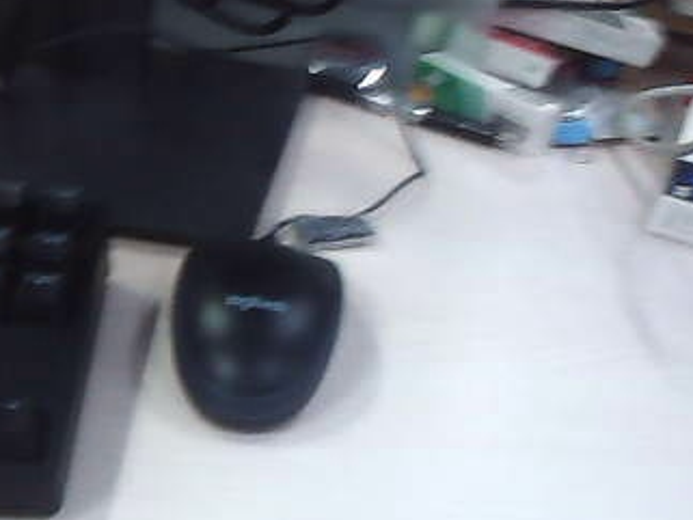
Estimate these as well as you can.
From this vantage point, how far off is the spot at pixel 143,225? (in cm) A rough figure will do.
42cm
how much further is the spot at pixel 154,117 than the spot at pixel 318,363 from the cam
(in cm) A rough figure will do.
18cm
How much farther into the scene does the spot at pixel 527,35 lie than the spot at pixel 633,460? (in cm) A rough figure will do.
30cm
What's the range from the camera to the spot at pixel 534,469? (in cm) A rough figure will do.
34cm
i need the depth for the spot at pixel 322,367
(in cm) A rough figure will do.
34cm
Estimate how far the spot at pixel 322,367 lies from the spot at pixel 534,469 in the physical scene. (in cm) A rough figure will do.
8cm
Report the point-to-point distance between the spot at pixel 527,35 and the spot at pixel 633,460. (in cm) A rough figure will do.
37cm
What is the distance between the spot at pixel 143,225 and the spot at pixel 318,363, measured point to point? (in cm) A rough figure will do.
13cm
